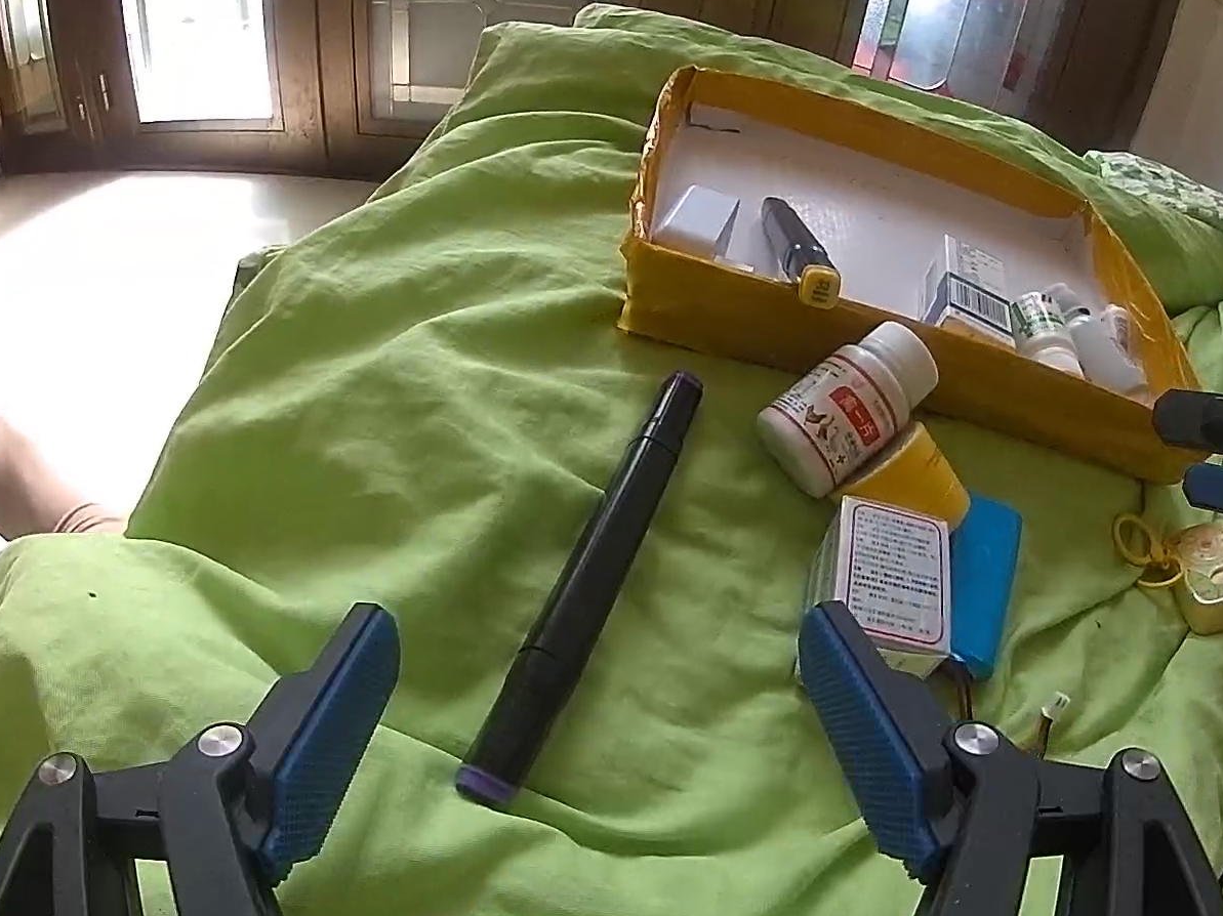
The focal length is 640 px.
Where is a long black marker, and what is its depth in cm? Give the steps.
Location: (586, 578)
Endpoints: (559, 577), (614, 605)
Span in the image = √((614 - 559)² + (605 - 577)²) = 62 px
Actual span ≈ 1.5 cm
Depth = focal length · actual span / span in the image = 640 · 1.5 / 62 = 15.5 cm
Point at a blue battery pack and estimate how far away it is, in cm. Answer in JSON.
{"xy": [986, 578], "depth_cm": 17.6}
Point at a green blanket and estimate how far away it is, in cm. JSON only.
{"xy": [422, 406], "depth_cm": 17.5}
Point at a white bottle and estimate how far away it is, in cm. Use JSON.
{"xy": [845, 406], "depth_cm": 18.6}
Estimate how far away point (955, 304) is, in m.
0.226
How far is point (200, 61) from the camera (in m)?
1.086
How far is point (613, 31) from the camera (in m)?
0.354
